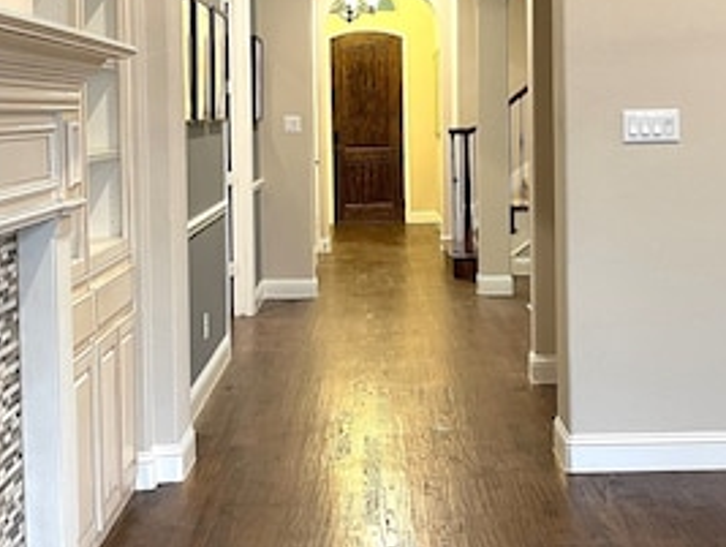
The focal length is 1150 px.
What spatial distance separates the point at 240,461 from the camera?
424cm

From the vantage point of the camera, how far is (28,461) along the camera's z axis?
2435 millimetres

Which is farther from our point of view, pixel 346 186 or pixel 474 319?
pixel 346 186

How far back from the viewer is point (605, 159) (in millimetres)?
3824

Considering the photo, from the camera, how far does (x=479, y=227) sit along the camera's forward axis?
827cm

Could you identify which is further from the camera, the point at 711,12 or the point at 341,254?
the point at 341,254

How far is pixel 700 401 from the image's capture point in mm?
3933

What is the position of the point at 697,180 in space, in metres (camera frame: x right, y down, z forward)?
(1.13, -0.31, 3.83)

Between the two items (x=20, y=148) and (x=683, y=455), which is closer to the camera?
(x=20, y=148)

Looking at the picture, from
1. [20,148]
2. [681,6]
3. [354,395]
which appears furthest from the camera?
[354,395]

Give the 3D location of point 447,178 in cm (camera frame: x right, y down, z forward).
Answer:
(73, -82, 983)

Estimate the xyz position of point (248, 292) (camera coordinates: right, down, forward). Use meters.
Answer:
(-0.74, 0.11, 7.61)

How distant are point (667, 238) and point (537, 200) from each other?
137 cm

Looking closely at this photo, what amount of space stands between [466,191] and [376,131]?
16.2 feet

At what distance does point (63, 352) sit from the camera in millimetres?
2477

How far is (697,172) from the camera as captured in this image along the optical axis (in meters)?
3.83

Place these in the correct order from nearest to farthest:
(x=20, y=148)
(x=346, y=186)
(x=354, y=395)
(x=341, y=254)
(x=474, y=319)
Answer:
(x=20, y=148)
(x=354, y=395)
(x=474, y=319)
(x=341, y=254)
(x=346, y=186)

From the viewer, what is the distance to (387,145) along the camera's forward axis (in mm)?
13832

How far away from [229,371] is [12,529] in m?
3.41

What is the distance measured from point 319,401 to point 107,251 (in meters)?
1.82

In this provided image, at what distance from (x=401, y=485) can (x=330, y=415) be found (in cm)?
102

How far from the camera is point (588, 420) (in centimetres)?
394

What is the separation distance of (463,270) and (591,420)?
4931 millimetres
